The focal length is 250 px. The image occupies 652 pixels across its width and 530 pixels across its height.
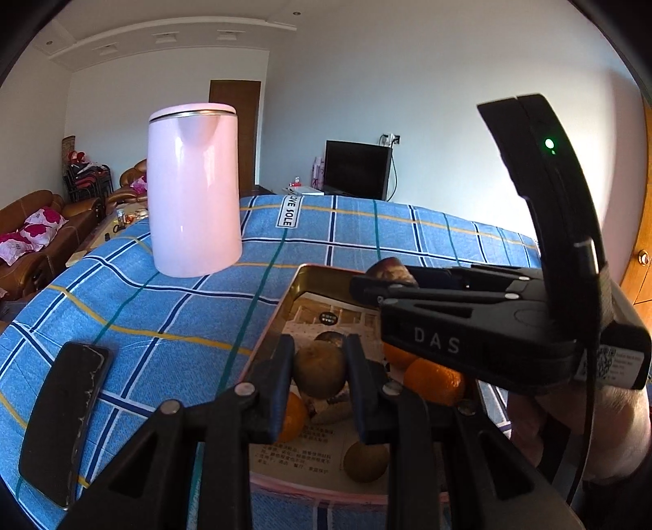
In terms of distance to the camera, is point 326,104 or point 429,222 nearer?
point 429,222

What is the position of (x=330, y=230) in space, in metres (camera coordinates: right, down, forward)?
(0.019, -0.082, 0.414)

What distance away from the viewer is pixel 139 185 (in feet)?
7.894

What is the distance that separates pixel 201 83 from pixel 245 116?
1.021 m

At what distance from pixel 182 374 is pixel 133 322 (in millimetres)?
100

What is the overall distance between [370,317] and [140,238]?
356 mm

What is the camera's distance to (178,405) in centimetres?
6.4

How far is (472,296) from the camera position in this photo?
92 mm

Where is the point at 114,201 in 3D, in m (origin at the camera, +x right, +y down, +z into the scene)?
(-2.557, -0.972, 2.223)

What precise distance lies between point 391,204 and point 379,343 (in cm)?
32.8

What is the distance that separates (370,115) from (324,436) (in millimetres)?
2144

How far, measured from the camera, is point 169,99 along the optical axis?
100.73 inches

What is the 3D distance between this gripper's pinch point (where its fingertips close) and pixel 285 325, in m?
0.103

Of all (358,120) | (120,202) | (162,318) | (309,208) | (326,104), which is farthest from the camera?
(120,202)

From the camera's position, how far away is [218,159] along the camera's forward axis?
250mm

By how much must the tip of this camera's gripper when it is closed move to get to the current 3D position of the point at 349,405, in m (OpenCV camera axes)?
(0.019, 0.042, 0.006)

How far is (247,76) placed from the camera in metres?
3.036

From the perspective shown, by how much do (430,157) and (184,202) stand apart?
1.568 metres

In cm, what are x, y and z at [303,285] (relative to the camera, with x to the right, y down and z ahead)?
(-1.6, 0.7, 25.8)

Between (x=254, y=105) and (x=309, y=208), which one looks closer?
(x=309, y=208)

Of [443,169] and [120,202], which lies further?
[120,202]

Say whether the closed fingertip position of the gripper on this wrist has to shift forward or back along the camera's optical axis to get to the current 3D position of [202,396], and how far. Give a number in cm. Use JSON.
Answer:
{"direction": "forward", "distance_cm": 1.9}

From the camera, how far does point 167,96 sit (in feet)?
8.240

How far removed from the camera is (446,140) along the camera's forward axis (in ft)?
3.979

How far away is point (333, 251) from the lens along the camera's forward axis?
37.9 cm

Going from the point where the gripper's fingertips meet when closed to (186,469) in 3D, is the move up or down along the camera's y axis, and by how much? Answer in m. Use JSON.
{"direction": "down", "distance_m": 0.021}

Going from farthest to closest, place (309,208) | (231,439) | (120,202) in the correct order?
1. (120,202)
2. (309,208)
3. (231,439)
